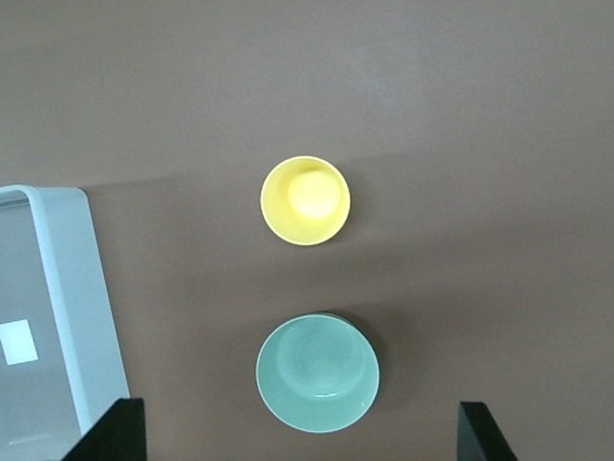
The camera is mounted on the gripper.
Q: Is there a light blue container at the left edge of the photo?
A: Yes, a light blue container is partly visible at the left edge.
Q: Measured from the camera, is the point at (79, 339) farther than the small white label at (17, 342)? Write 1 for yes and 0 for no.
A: 0
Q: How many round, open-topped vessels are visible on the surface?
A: There are two round, open-topped vessels on the surface.
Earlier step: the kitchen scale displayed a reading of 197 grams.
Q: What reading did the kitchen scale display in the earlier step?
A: The kitchen scale displayed a reading of 197 grams.
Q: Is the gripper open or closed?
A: The gripper is open.
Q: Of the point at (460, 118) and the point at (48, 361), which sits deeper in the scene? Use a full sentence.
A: Depth comparison of the point at (460, 118) and the point at (48, 361): the farther is the point at (48, 361).
